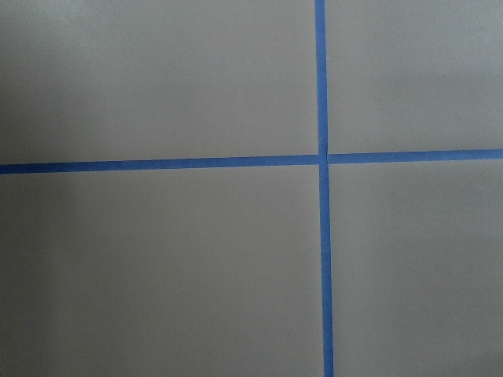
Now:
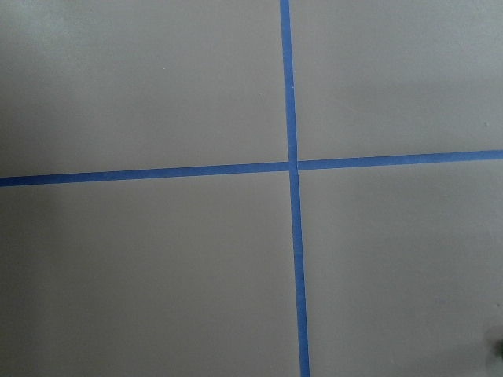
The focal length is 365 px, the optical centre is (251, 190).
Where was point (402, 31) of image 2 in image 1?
[444, 17]
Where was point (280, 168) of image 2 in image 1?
[309, 161]
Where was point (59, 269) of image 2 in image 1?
[75, 260]
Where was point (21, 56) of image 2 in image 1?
[38, 36]
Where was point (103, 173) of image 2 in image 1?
[122, 163]
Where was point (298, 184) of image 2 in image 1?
[328, 179]
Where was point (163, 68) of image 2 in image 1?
[188, 52]
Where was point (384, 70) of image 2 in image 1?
[424, 59]
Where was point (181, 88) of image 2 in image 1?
[207, 73]
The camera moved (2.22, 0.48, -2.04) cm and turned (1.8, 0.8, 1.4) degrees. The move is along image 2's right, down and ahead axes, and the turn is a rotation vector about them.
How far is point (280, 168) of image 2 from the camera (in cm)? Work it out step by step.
Same point in image 1: (309, 161)
Lens distortion: small
With the camera's turn undone = (309, 161) rotated by (-1.8, -0.8, -1.4) degrees = (303, 171)
Shift in x = 303 − 280 = 23 px
Pixels from centre = 303 − 251 = 52 px
Depth = (focal length × move right − pixels from centre × move ahead) ÷ shift = (365 × 2.22 − 52 × (-2.04)) ÷ 23 = (810.3 − (-106.08)) ÷ 23 = 916.38 ÷ 23 = 39.8 cm
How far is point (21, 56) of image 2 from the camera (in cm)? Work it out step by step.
Same point in image 1: (38, 36)
Lens distortion: small
With the camera's turn undone = (38, 36) rotated by (-1.8, -0.8, -1.4) degrees = (30, 53)
Shift in x = 30 − 21 = 9 px, too small to triangulate
Depth by eye ≈ 40.1 cm
